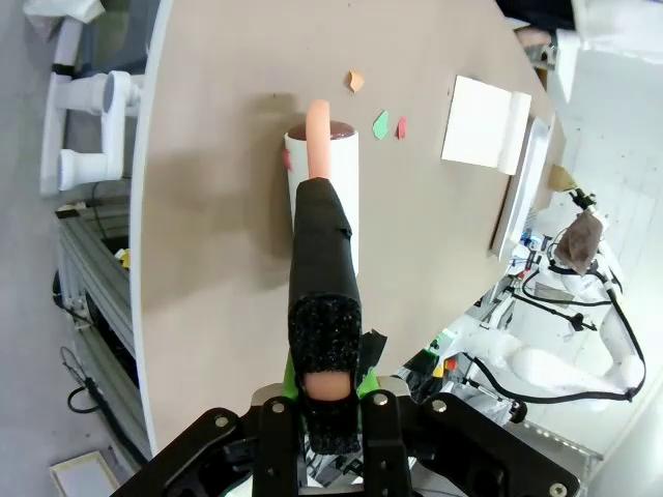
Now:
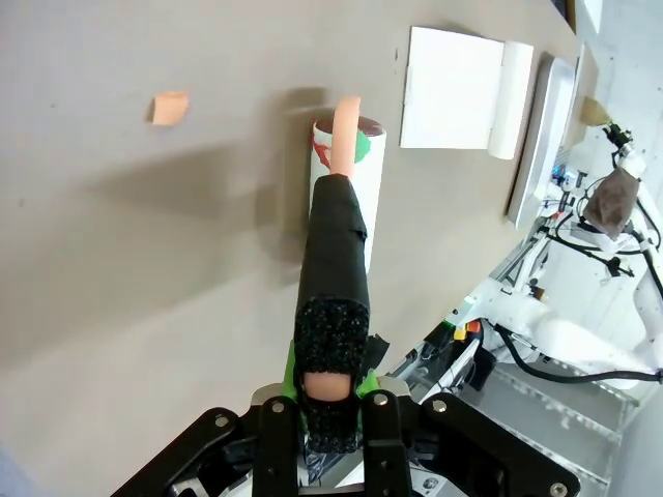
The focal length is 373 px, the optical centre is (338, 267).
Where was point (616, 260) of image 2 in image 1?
[580, 316]
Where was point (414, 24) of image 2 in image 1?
[457, 73]
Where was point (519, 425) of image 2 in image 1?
hidden
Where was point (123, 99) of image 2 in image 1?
[333, 64]
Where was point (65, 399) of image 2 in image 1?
[220, 273]
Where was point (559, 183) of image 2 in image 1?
[526, 244]
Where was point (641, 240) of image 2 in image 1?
[605, 281]
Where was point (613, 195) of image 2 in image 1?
[580, 235]
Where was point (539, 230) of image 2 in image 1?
[505, 289]
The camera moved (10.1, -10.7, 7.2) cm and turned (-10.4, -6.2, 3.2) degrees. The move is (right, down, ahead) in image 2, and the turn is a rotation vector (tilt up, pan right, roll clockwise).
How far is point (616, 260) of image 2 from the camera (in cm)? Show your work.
Match in image 1: (580, 316)
Lens distortion: too large to triangulate
Depth by eye: about 206.5 cm
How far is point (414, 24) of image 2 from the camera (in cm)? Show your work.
Match in image 1: (457, 73)
Lens distortion: too large to triangulate
Depth by eye: about 24.1 cm
